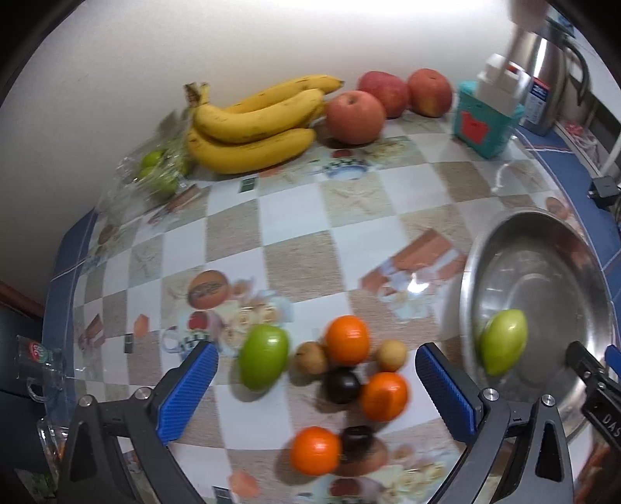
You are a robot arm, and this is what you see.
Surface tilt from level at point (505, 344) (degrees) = 21
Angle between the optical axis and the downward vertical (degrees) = 28
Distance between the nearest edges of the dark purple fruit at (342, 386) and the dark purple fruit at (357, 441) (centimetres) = 1.9
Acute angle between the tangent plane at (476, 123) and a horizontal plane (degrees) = 87
